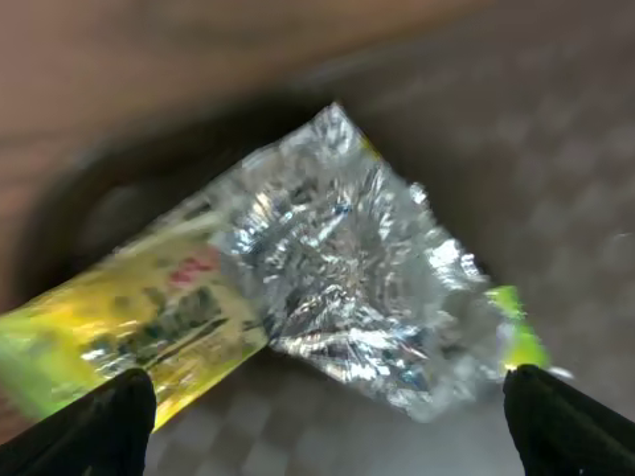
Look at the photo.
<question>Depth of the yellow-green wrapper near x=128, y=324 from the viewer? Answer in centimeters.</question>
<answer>12.8 centimeters</answer>
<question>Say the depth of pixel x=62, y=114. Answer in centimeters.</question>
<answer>16.3 centimeters</answer>
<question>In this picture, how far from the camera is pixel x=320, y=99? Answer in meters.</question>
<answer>0.154 meters</answer>
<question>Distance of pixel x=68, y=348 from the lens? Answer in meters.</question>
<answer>0.127 meters</answer>
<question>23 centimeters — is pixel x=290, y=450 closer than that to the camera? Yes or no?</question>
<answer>yes</answer>
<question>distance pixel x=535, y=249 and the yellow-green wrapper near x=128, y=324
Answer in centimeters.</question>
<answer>13.1 centimeters</answer>
